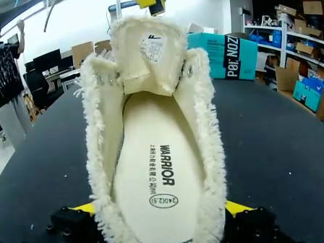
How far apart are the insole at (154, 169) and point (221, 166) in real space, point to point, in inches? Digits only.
1.9
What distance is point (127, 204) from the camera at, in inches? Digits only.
3.0
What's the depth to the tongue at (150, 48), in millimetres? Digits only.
136
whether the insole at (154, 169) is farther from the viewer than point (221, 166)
yes
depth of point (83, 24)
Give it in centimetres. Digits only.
234.7
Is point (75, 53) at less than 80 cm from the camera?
no
